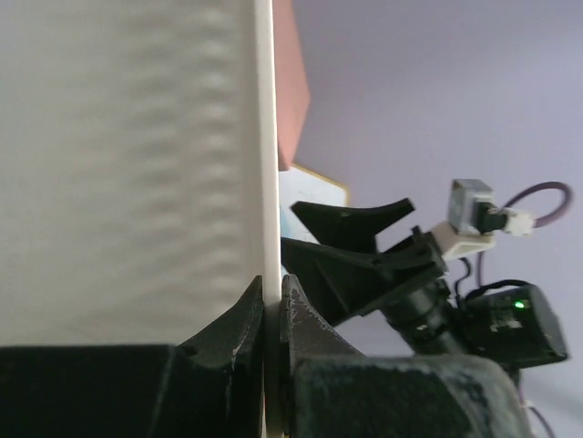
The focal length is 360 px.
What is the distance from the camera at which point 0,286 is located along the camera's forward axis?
17.8 cm

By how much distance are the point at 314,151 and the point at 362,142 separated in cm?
10.4

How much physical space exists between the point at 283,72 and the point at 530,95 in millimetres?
464

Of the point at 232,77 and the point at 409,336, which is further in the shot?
the point at 409,336

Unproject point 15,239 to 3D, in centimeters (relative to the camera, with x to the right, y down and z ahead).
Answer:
(-14.2, 0.9, 17.8)

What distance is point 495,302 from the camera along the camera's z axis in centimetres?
29.0

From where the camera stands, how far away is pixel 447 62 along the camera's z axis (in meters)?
0.675

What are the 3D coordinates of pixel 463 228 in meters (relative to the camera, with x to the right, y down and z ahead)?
(0.135, 0.005, 0.285)

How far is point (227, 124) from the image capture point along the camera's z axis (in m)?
0.174

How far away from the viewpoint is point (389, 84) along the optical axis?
2.333ft

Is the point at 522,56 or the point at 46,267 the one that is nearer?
the point at 46,267

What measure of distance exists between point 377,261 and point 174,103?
0.570ft

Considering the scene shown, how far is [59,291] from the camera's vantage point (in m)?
0.178

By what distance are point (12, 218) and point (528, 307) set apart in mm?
343

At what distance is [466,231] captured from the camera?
11.24 inches

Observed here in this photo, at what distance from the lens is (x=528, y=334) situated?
0.884ft

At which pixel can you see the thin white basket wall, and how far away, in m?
(127,164), 0.177 m

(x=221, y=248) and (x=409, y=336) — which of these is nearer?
(x=221, y=248)
